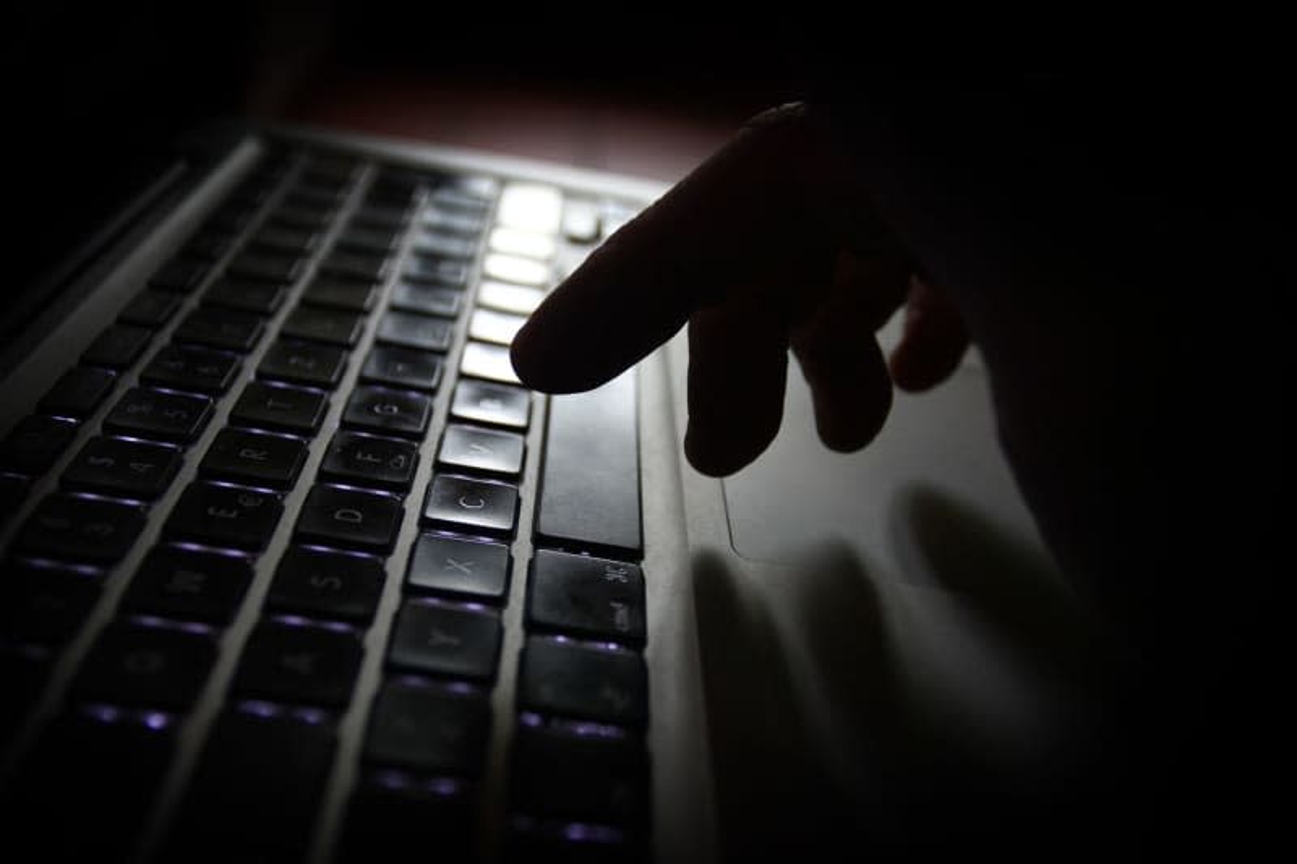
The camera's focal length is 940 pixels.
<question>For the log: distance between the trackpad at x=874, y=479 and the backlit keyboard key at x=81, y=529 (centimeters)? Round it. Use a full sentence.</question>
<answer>The 3D distance between the trackpad at x=874, y=479 and the backlit keyboard key at x=81, y=529 comes to 12 centimeters.</answer>
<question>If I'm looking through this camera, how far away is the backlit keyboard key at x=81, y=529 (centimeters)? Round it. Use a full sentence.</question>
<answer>The backlit keyboard key at x=81, y=529 sits 12 centimeters from the camera.</answer>
